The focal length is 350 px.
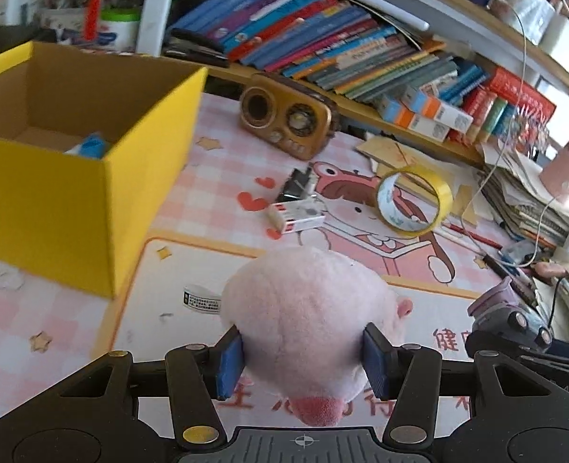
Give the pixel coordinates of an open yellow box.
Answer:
(43, 144)

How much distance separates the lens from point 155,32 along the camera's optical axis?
0.522m

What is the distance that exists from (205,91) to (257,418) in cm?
59.3

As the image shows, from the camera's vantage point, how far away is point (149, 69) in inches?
13.07

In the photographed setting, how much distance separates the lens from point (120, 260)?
23.7cm

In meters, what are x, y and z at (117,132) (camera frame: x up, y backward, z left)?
(0.119, -0.378, 0.200)

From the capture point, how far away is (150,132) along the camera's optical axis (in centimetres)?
23.1

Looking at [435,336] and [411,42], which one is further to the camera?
[411,42]

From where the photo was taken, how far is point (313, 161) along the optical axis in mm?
505

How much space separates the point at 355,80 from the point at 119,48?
488 millimetres

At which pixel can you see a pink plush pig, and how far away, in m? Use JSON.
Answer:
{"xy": [310, 320], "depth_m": 0.125}

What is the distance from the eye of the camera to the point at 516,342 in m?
0.181

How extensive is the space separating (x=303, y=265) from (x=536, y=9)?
2.266ft

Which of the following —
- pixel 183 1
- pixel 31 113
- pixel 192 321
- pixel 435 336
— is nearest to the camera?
pixel 192 321

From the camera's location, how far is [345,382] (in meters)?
0.126

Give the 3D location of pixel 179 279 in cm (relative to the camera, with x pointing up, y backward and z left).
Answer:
(-3.9, -27.9, 8.6)

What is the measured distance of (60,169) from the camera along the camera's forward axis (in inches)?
6.64

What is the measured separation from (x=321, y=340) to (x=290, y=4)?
64.2cm

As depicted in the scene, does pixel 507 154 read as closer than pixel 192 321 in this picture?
No
